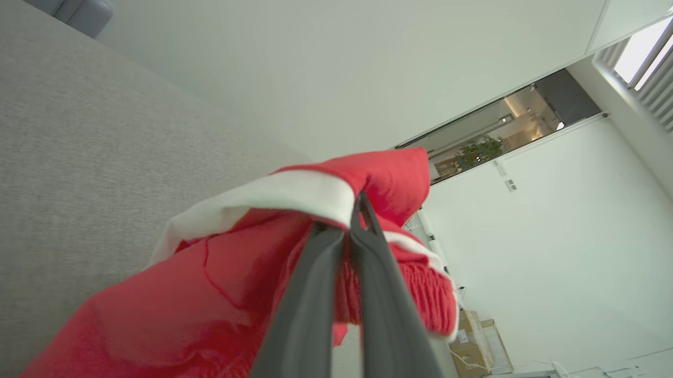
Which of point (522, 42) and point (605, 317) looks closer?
point (522, 42)

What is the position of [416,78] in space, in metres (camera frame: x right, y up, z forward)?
(0.248, 0.342, 0.794)

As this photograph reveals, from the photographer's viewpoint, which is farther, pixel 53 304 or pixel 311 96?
pixel 311 96

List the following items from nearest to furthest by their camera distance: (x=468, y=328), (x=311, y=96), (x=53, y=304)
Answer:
(x=53, y=304), (x=311, y=96), (x=468, y=328)

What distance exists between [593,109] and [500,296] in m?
2.24

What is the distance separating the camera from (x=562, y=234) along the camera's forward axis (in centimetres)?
257.0

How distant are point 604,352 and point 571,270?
74.0 cm

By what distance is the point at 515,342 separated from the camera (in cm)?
251.6

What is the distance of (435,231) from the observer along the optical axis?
318.1 cm

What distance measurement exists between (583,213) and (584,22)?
2671 millimetres

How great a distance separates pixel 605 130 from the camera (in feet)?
8.55

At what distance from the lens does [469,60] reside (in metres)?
0.76

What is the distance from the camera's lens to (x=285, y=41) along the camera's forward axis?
1.938ft

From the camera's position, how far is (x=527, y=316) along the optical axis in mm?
2526

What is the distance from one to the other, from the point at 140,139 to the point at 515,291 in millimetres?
3299

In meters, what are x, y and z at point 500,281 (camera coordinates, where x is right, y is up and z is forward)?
(1.714, -0.967, 2.716)

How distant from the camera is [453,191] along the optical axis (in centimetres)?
321.4

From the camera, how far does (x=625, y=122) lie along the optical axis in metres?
2.40

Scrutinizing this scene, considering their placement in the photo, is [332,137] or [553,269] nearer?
[332,137]

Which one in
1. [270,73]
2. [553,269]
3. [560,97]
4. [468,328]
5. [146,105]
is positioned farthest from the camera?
[560,97]

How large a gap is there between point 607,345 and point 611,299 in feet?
1.34

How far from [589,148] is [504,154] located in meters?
0.80

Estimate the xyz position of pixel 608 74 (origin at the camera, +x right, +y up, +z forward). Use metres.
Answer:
(2.614, 1.101, 2.332)
